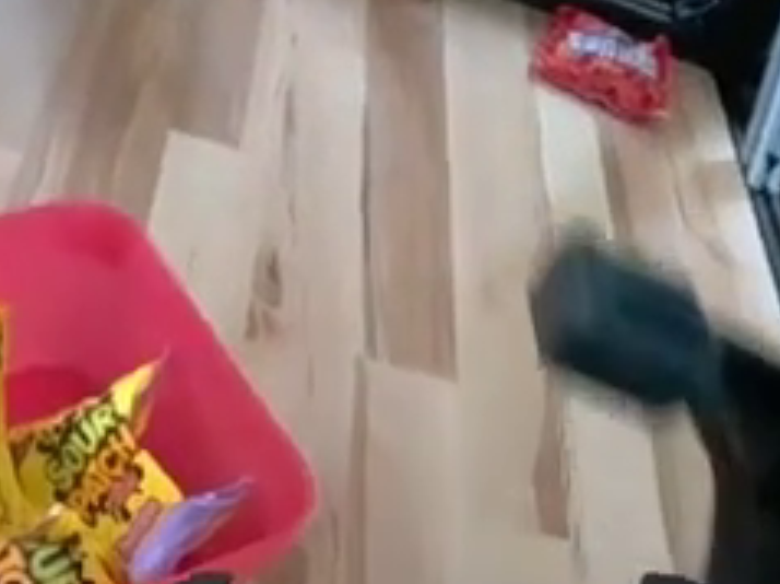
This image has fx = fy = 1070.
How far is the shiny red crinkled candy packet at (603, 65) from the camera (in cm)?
62.5
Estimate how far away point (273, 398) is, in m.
0.394
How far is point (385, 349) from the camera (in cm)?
42.8
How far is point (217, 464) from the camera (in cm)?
32.1
